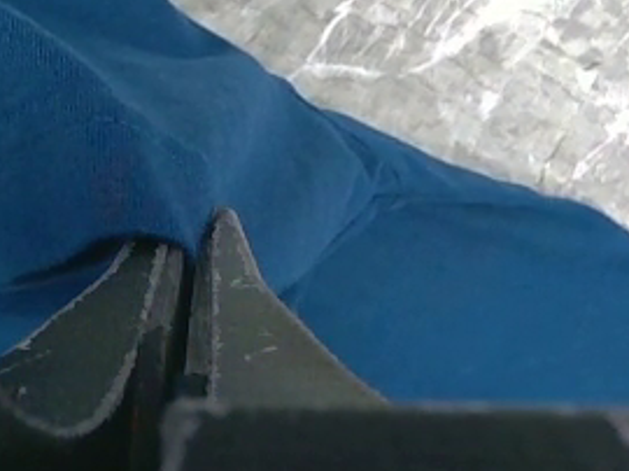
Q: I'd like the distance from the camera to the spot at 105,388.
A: 7.7cm
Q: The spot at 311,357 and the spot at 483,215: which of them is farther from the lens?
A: The spot at 483,215
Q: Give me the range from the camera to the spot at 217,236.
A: 12.7cm
